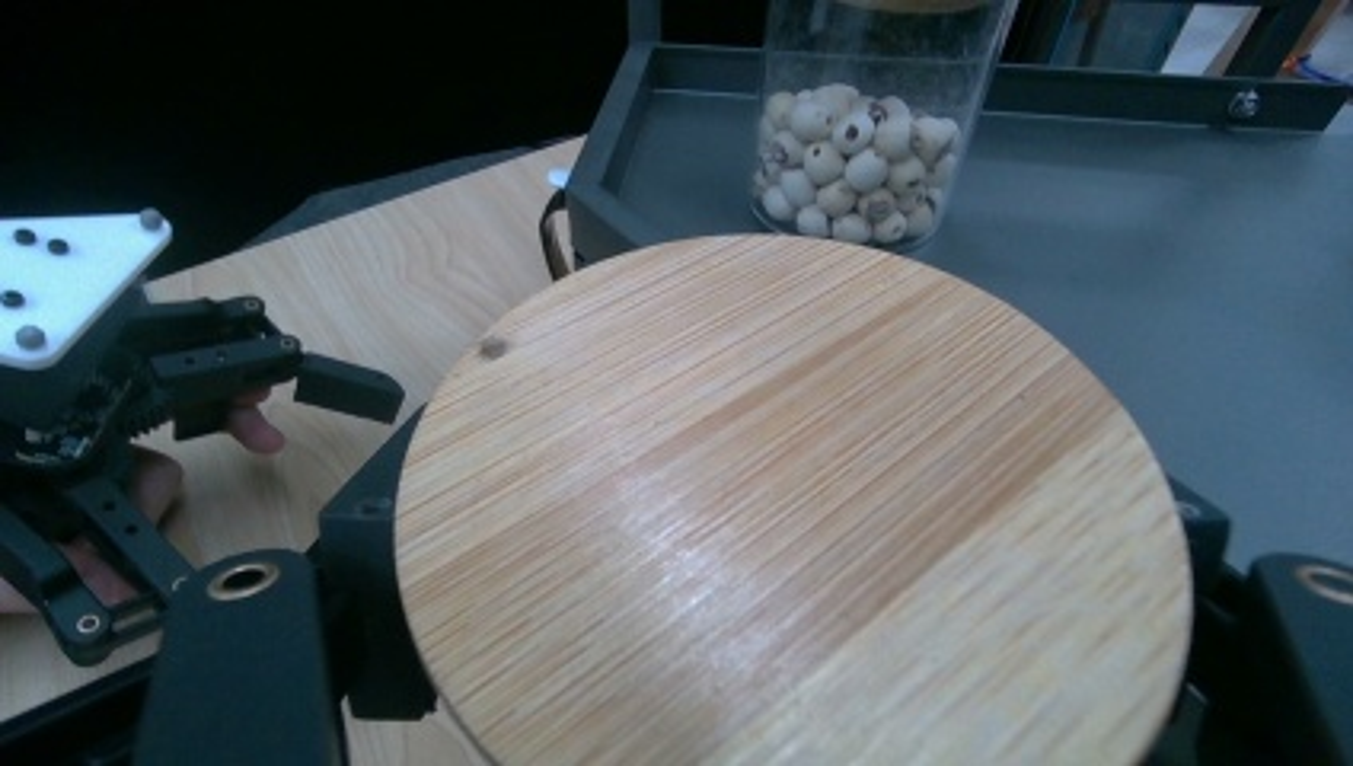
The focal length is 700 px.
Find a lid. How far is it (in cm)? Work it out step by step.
Pixel: (792, 512)
Edge pixels: (400, 501), (1172, 501)
Span in pixels = 1172 - 400 = 772 px
Real span ~ 7.6 cm
Distance from the camera = focal length * real span / span in pixels = 700 * 7.6 / 772 = 6.9 cm
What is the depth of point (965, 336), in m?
0.083
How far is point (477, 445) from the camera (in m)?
0.074
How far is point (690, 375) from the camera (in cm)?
8.0
